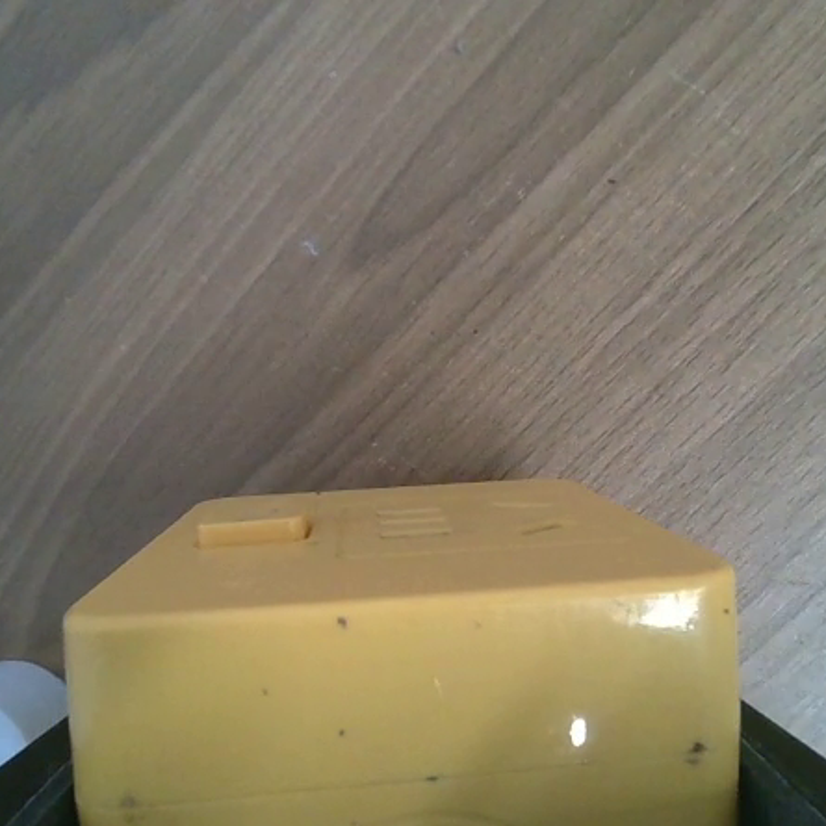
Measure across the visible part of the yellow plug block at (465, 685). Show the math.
Real size ≈ 5.7 cm
Opposite edges: (69, 685), (735, 685)
Size in the image = 735 − 69 = 666 px
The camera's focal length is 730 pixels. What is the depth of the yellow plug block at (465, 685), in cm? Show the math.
Depth = focal length × real size ÷ size in the image = 730 × 5.7 ÷ 666 = 6.2 cm
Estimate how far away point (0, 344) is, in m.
0.139
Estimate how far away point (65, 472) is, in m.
0.140
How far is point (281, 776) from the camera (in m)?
0.060
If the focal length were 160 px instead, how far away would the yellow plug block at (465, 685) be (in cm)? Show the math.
Depth = focal length × real size ÷ size in the image = 160 × 5.7 ÷ 666 = 1.4 cm
